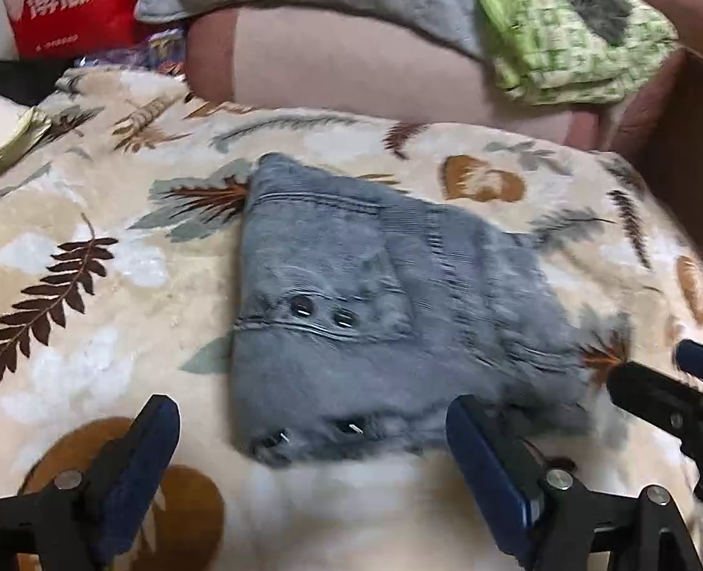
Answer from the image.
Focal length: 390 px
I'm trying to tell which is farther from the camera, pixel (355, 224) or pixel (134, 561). pixel (355, 224)
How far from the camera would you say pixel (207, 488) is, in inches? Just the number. 6.7
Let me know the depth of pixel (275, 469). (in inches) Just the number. 7.3
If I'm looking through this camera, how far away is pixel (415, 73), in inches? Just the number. 22.6
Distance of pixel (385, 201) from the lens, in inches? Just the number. 11.2
